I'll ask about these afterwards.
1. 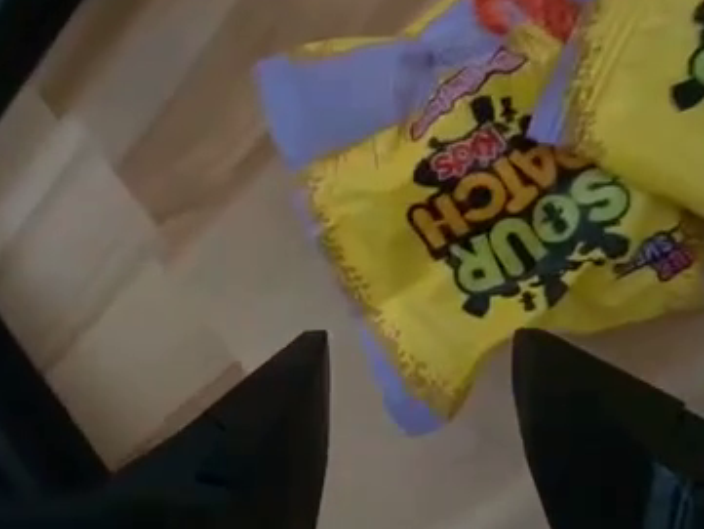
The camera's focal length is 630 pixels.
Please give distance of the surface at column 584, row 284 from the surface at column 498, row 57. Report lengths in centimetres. They're about 4.3 centimeters apart.
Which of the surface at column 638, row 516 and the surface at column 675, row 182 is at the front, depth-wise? That's the surface at column 638, row 516.
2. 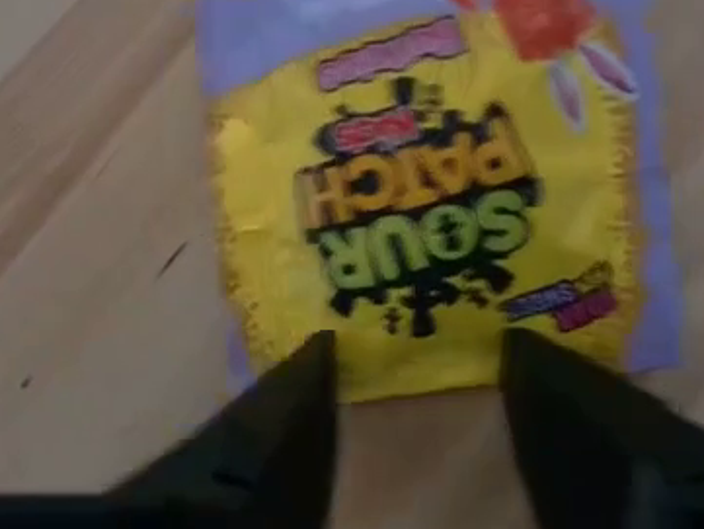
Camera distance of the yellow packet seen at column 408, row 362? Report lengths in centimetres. It's roughly 10.1 centimeters from the lens.
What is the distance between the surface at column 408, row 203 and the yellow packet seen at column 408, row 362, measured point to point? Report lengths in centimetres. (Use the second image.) Roughly 2.5 centimeters in a straight line.
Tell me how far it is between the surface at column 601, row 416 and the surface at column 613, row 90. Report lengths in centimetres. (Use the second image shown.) Approximately 5.4 centimeters.
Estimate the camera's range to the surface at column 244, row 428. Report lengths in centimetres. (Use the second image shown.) Depth: 7.1 centimeters.
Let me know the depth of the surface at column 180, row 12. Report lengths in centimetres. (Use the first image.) 14.6 centimeters from the camera.
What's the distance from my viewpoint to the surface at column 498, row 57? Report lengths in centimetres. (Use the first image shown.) 11.3 centimeters from the camera.
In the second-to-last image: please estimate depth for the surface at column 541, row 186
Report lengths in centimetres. 11.0 centimeters.
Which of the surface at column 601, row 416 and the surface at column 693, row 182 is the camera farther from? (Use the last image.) The farther one is the surface at column 693, row 182.
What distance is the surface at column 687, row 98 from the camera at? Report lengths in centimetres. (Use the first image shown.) It's roughly 10.3 centimeters from the lens.
